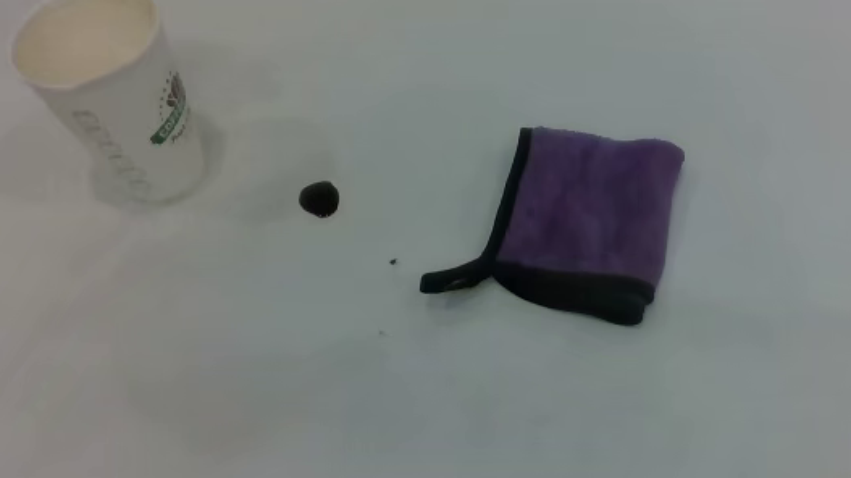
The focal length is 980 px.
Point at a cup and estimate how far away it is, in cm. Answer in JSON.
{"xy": [91, 49], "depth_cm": 58.6}
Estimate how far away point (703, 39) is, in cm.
68.3
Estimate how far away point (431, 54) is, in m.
0.70
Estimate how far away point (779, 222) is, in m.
0.59
